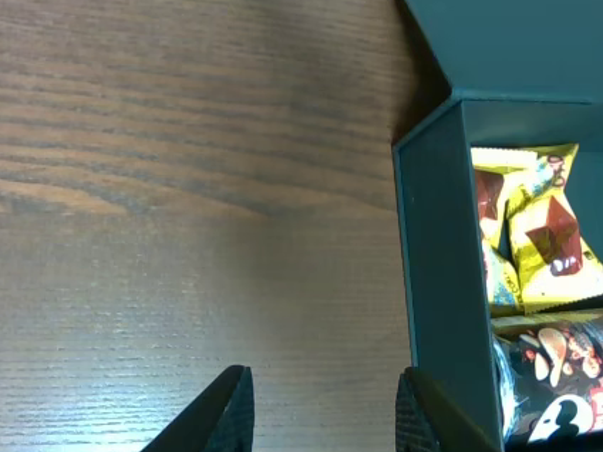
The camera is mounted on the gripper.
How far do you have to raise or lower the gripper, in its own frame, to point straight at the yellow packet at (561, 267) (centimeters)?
6.5 centimeters down
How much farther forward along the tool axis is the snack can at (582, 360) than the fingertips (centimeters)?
~10.3 centimeters
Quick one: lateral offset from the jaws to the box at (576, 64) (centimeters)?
14.0 centimeters right
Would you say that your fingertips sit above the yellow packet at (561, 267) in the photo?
no
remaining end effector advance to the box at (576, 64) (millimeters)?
~195 millimeters
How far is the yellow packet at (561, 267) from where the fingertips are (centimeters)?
~21.6 centimeters
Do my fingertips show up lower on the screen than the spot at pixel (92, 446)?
no
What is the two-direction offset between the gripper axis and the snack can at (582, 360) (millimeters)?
128 millimeters right / 86 millimeters down
